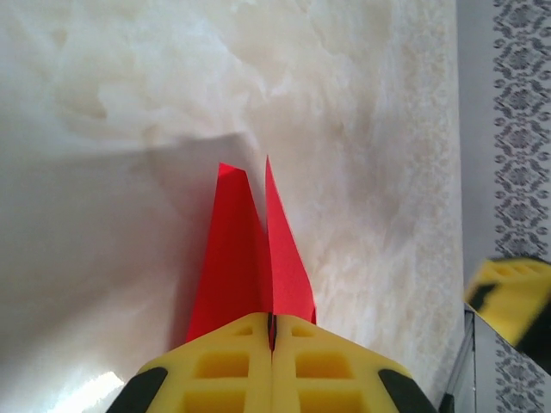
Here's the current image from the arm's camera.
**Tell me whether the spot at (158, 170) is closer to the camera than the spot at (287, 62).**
yes

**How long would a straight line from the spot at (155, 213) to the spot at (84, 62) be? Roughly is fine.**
5 cm

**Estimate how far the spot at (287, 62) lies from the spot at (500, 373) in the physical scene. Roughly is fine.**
72 cm

